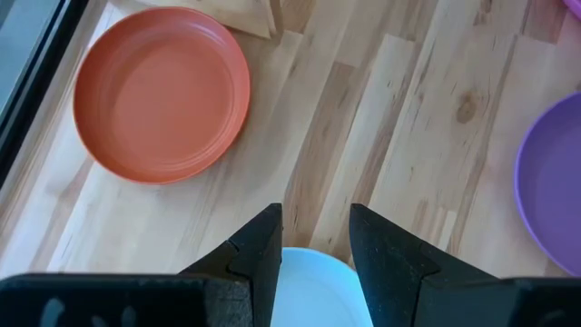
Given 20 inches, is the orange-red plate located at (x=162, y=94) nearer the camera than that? yes
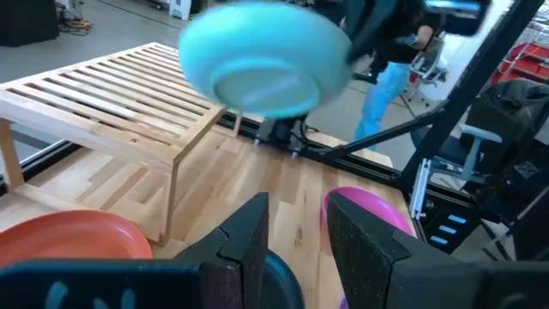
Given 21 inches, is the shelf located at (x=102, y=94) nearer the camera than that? yes
